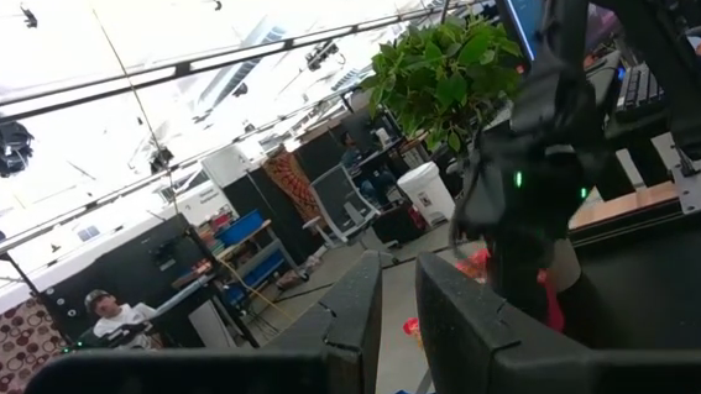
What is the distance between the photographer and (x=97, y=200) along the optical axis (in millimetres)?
4298

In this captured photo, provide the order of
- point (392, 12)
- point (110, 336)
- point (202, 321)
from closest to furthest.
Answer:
point (110, 336), point (202, 321), point (392, 12)

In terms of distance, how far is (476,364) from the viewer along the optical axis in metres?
0.063

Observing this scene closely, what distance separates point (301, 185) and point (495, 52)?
4.880m

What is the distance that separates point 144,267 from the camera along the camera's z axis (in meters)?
2.899

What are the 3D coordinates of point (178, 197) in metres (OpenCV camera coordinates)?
(-2.007, 0.000, 4.728)

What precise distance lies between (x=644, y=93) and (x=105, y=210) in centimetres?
478.8

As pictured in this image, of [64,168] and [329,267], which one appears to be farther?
[329,267]

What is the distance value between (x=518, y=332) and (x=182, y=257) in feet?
10.585

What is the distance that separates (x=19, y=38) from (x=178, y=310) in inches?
81.86

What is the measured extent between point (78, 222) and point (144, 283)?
1.875 metres

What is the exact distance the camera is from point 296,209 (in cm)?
540.7

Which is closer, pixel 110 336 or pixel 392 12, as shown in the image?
pixel 110 336

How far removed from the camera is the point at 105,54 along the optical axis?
3089 millimetres

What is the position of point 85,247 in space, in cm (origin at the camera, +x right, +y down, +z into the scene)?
(-271.0, 52.0, 414.6)

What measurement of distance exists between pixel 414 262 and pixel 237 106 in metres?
3.050

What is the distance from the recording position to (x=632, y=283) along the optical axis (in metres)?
0.521

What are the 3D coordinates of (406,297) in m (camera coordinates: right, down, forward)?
(0.422, 0.758, 3.021)

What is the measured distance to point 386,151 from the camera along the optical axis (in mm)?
4312

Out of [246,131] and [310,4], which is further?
[246,131]

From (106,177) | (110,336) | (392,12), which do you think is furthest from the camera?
(392,12)

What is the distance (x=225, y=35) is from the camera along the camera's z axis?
3779 mm

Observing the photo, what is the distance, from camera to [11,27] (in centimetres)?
258.2
